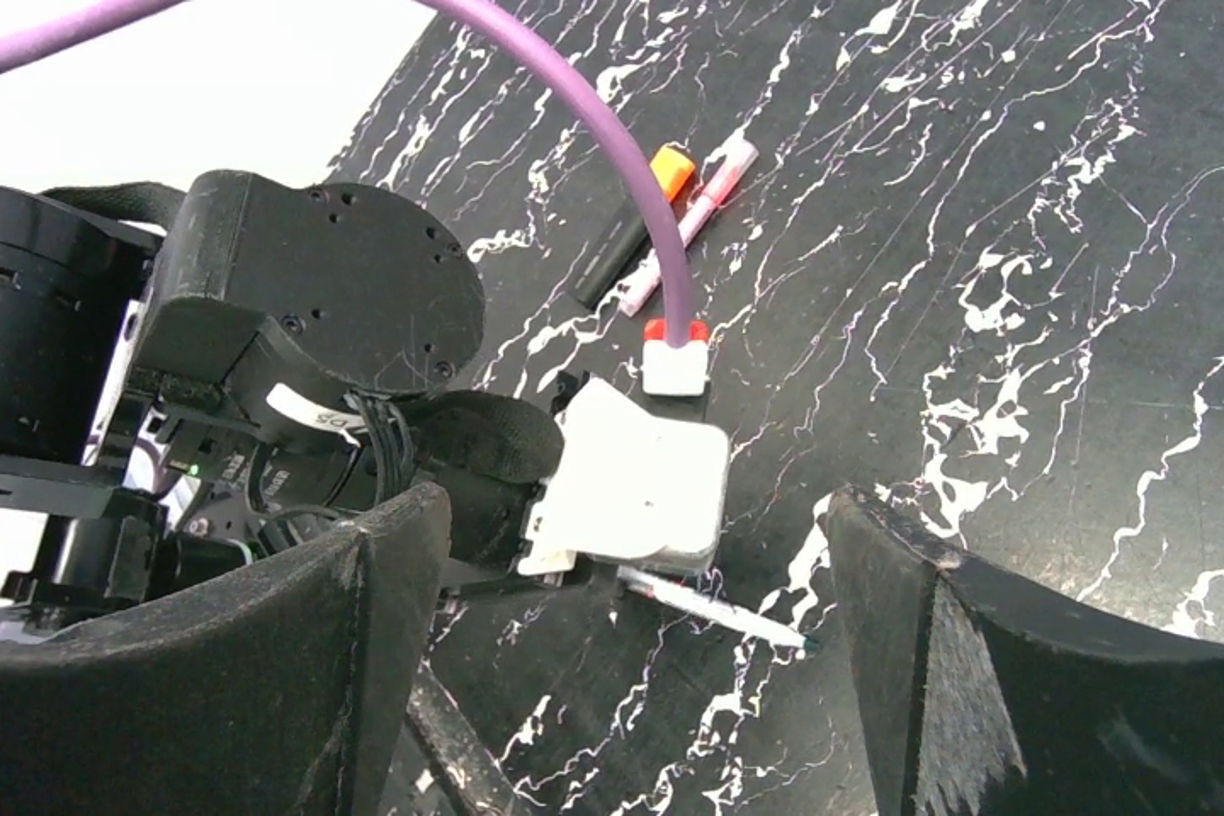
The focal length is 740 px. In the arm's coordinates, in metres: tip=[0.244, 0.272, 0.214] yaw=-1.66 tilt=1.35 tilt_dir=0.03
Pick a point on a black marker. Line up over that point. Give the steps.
Black marker: at (617, 255)
Where the gripper would land: (874, 635)
Gap right in the image ≈ -0.118 m
Gap up in the image ≈ 0.224 m
Image right, in the arm's axes = (cos(yaw), sin(yaw)) = (cos(-1.66), sin(-1.66)) = (-0.089, -0.996)
Image up, in the arm's axes = (-sin(yaw), cos(yaw)) = (0.996, -0.089)
Move = gap right × image right + gap up × image up = -0.118 × (-0.089, -0.996) + 0.224 × (0.996, -0.089) = (0.234, 0.098) m
Goal = tip + move = (0.244, 0.272) + (0.234, 0.098) = (0.478, 0.370) m
Distance to move = √(0.234² + 0.098²) = 0.254 m
Lined up before the move (within 0.02 m)? 0.254 ≥ 0.02, so no
